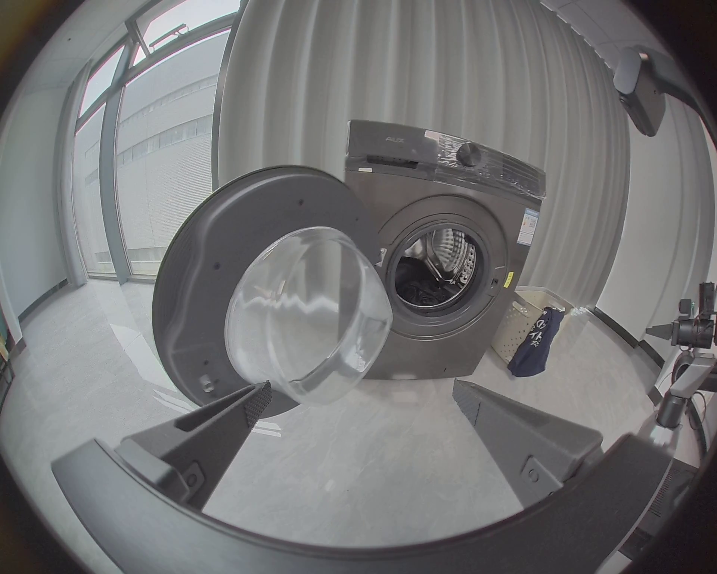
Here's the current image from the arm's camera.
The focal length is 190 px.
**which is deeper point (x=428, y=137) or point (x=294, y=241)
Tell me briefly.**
Point (x=428, y=137), it's more distant.

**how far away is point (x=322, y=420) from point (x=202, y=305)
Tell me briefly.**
Estimated: 582 mm.

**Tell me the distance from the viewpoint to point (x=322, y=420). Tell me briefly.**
It's 564 mm away.

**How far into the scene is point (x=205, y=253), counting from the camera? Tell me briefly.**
That's 162 mm.

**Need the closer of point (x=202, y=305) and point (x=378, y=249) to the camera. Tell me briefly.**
It's point (x=202, y=305).

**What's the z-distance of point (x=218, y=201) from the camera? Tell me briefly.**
164 mm from the camera.

